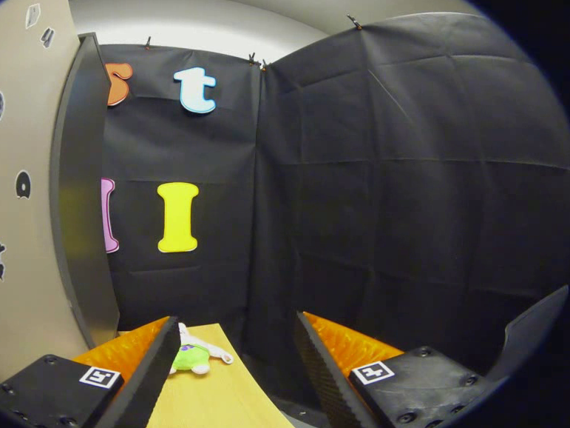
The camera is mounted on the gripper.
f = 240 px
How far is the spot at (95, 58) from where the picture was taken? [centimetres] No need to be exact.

26 centimetres

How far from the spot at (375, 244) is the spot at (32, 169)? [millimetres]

738 millimetres

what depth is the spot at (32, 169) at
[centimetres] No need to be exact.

16 centimetres

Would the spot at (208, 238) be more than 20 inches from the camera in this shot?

Yes

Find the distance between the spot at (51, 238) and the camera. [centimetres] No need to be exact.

21 centimetres

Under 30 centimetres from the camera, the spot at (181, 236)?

No

